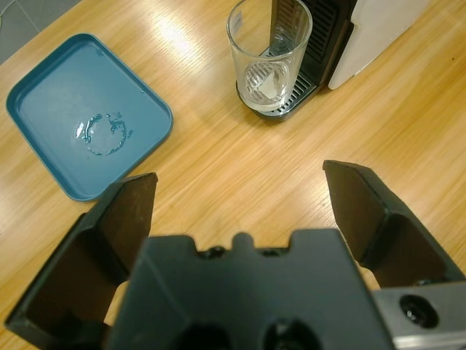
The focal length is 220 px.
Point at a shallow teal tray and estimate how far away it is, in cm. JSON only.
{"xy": [44, 95], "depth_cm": 31.6}
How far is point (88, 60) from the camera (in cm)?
32.3
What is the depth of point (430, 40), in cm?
28.9
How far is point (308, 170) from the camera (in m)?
0.265
